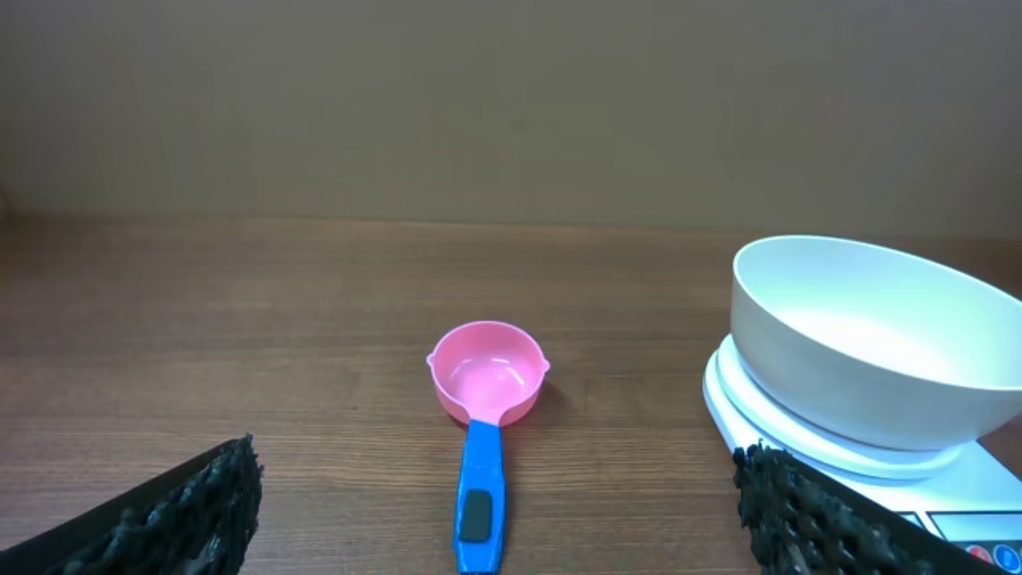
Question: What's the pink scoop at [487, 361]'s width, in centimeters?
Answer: About 7.6 cm, judging by the image.

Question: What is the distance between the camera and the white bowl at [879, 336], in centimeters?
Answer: 35.7 cm, roughly.

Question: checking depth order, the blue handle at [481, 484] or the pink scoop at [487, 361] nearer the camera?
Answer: The blue handle is in front.

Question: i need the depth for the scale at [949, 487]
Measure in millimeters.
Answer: Around 282 mm.

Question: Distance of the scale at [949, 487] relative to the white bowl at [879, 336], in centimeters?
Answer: Estimated: 10.8 cm.

